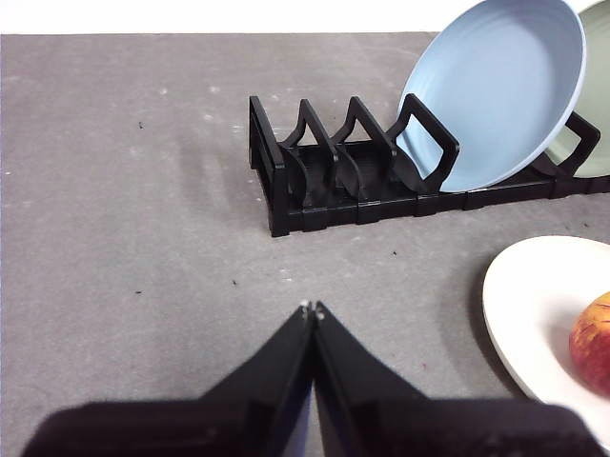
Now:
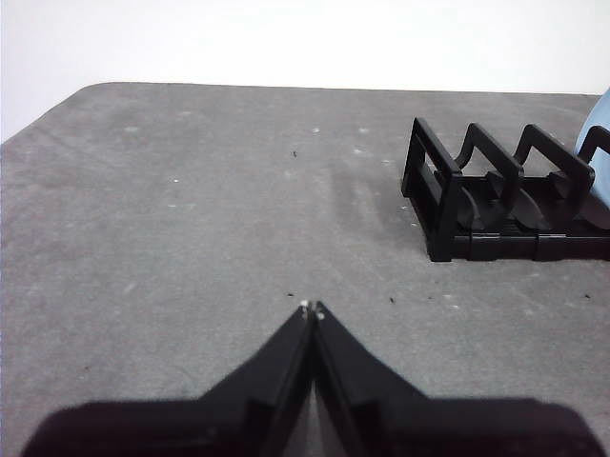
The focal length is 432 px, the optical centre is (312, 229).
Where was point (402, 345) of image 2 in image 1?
[241, 324]
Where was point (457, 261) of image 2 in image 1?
[294, 234]
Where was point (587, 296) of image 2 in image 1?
[394, 253]
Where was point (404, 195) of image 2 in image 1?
[251, 167]
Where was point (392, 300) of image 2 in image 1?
[234, 282]
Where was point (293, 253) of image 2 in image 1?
[140, 247]
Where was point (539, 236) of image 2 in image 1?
[359, 205]
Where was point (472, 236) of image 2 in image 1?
[303, 212]
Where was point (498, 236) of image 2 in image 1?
[326, 209]
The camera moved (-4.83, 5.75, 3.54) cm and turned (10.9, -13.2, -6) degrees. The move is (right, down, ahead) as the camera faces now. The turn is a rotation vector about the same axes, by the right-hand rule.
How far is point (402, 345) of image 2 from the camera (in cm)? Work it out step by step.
In image 1: (241, 324)
Lens distortion: small
Without the rotation = (241, 324) rotated by (-10.9, 13.2, 6) degrees = (326, 410)
Disparity in x = 326 − 402 = -76 px
Pixels from centre = 326 − 312 = 14 px
Depth = (focal length × move right − pixels from centre × move ahead) / disparity = (432 × (-4.83) − 14 × 3.54) / (-76) = (-2086.56 − 49.56) / (-76) = -2136.12 / (-76) = 28.1 cm
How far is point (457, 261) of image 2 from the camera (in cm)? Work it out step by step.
In image 1: (294, 234)
Lens distortion: small
Without the rotation = (294, 234) rotated by (-10.9, 13.2, 6) degrees = (390, 322)
Disparity in x = 390 − 457 = -67 px
Pixels from centre = 390 − 312 = 78 px
Depth = (focal length × move right − pixels from centre × move ahead) / disparity = (432 × (-4.83) − 78 × 3.54) / (-67) = (-2086.56 − 276.12) / (-67) = -2362.68 / (-67) = 35.3 cm
